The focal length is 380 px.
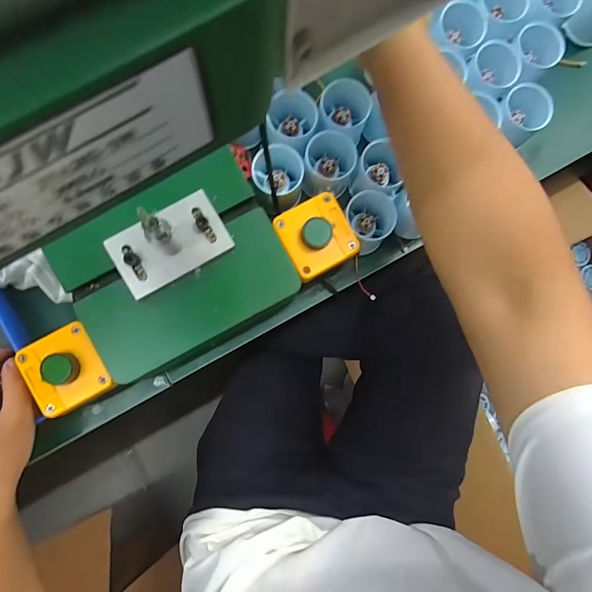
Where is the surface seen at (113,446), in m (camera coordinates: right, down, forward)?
(-0.531, 0.443, 1.072)

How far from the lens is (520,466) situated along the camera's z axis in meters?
0.22

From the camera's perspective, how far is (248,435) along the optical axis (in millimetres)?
571

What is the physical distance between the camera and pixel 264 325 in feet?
1.37

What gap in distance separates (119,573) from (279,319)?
756 millimetres

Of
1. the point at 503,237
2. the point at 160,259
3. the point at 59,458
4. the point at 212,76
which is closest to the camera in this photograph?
the point at 212,76

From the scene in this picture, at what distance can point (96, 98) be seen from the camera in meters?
0.07

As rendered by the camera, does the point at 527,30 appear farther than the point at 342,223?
Yes

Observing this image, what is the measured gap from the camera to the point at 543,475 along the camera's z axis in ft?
0.69

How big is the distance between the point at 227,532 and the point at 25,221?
1.598ft

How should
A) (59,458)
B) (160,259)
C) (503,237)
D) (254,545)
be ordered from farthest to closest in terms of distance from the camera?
(59,458), (254,545), (160,259), (503,237)

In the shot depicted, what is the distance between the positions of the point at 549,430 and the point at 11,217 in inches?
10.20

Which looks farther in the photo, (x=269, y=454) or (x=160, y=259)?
(x=269, y=454)

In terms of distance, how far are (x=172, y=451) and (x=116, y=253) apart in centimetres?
95.5

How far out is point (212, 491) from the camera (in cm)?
57.5

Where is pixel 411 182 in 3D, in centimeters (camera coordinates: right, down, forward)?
(9.2, -8.9, 31.5)

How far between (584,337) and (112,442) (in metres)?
1.17

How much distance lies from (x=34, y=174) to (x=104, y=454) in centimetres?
120.0

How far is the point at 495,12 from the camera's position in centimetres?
45.2

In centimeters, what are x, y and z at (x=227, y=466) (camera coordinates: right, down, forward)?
(-10.7, 26.9, 57.3)

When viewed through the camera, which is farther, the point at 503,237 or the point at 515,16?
the point at 515,16

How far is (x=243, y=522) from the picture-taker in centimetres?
46.3

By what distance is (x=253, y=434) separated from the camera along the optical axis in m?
0.57
